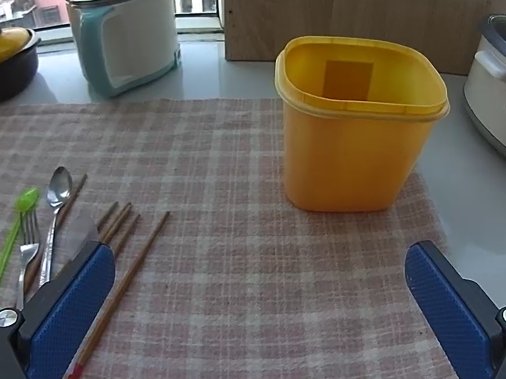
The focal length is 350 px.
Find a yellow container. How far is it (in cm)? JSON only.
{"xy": [354, 135], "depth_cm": 25.7}
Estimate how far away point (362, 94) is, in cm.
35.6
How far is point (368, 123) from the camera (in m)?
0.25
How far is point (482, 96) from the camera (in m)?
0.40
